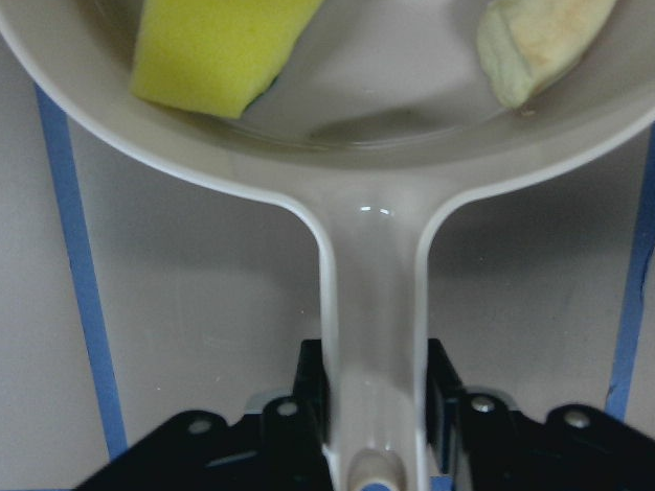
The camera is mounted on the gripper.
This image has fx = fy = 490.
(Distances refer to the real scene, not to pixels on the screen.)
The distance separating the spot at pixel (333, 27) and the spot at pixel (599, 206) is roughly 0.129 metres.
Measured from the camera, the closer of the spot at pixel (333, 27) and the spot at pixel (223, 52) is the spot at pixel (223, 52).
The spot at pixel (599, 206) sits 0.201 metres from the camera.
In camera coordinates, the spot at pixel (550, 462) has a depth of 0.095 metres.
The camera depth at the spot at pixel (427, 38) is 0.179 metres.
